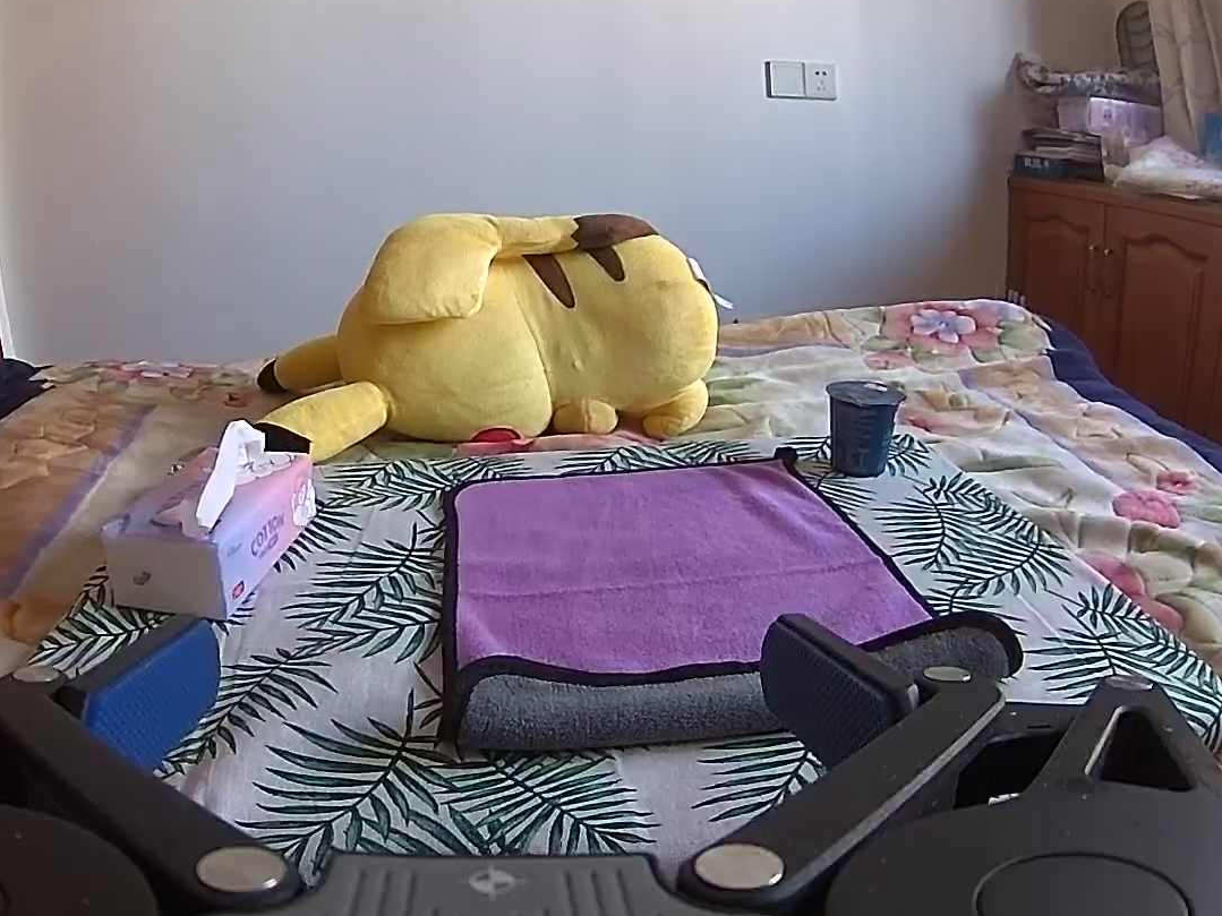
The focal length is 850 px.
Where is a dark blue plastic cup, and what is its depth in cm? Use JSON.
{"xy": [862, 405], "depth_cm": 64.0}
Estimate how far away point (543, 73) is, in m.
1.71
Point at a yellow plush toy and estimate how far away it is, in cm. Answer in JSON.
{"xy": [573, 324], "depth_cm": 83.2}
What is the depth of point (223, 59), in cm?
166.9
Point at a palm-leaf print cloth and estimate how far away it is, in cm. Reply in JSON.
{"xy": [315, 748], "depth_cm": 37.3}
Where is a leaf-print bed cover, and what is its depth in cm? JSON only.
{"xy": [1032, 523], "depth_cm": 54.7}
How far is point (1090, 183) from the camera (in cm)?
149.8
